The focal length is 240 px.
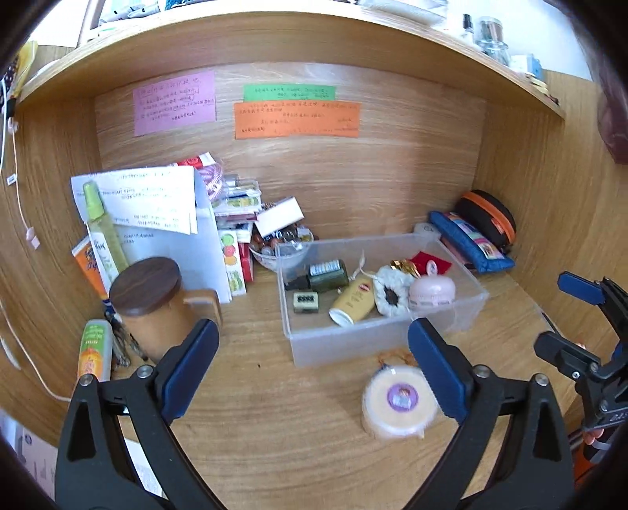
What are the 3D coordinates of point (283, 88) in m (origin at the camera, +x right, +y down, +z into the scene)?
(-0.047, -0.257, 0.309)

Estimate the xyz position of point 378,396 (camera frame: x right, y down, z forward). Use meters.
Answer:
(0.054, 0.119, 0.171)

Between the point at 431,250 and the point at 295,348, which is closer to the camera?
the point at 295,348

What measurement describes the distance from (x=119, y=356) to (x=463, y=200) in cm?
68.1

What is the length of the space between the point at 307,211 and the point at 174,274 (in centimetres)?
27.8

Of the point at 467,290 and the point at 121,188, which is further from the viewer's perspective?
the point at 467,290

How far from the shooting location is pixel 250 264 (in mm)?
356

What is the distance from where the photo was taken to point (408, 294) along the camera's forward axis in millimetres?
294

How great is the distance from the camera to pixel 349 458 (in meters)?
0.167

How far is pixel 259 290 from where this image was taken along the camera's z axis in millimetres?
368

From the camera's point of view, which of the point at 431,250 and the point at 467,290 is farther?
the point at 431,250

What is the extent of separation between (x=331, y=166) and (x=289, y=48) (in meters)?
0.220

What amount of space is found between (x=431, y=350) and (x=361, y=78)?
1.337 feet

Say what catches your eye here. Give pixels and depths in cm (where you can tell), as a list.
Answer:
- round cream jar [398,403]: 16.4 cm
- wooden lidded mug [151,306]: 17.9 cm
- yellow UV tube [353,299]: 31.3 cm
- small tile [305,302]: 32.3 cm
- green bottle [327,275]: 33.2 cm
- clear plastic bin [386,341]

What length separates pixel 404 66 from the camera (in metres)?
0.274

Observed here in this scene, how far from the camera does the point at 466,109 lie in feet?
1.220

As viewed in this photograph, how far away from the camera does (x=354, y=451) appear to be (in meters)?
0.173

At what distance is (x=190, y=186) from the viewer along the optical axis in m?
0.203
